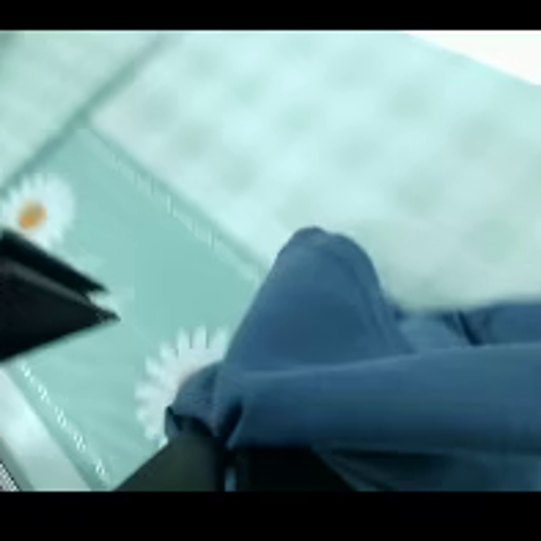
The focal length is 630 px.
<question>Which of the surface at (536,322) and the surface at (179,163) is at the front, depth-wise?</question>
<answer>The surface at (536,322).</answer>
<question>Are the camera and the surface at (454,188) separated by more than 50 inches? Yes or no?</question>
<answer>No.</answer>
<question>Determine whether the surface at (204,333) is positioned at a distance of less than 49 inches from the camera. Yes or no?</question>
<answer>Yes.</answer>
